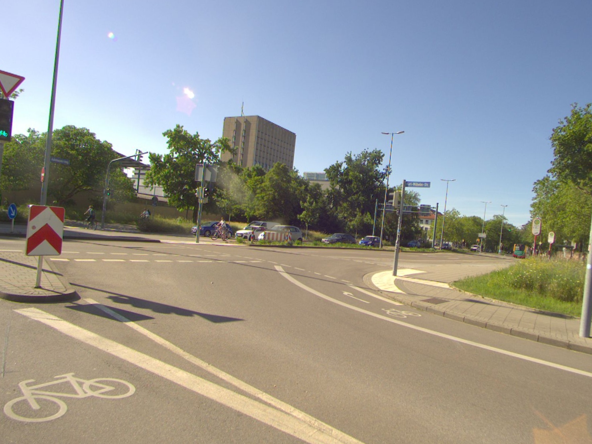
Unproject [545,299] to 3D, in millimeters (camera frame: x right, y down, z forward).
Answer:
(7120, 2126, 10729)

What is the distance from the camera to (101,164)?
35.6m

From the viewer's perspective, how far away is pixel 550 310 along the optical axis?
982 cm

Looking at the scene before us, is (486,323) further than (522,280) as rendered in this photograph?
No

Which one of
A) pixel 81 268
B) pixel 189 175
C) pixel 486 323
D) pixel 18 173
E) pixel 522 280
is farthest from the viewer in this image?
pixel 189 175

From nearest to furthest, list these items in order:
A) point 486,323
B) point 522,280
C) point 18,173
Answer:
point 486,323 < point 522,280 < point 18,173

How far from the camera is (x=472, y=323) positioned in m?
8.38

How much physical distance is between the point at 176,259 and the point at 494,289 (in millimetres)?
10181

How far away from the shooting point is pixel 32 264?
8573mm

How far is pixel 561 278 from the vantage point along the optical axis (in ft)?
37.0

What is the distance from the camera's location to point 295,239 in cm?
3341

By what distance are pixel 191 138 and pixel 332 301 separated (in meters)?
42.8

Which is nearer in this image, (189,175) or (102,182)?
(102,182)

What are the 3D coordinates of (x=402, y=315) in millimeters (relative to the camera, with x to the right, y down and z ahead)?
(2371, 1996, 8555)

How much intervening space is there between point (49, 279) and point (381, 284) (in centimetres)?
912

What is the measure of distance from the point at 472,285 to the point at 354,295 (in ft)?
15.7

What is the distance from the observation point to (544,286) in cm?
1170

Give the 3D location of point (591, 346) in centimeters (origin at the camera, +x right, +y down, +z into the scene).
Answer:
(549, 222, 689)

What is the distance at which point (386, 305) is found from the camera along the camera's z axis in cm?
942

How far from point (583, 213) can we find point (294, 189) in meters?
46.9

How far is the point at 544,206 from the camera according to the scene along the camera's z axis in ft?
184

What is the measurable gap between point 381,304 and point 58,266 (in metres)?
7.60
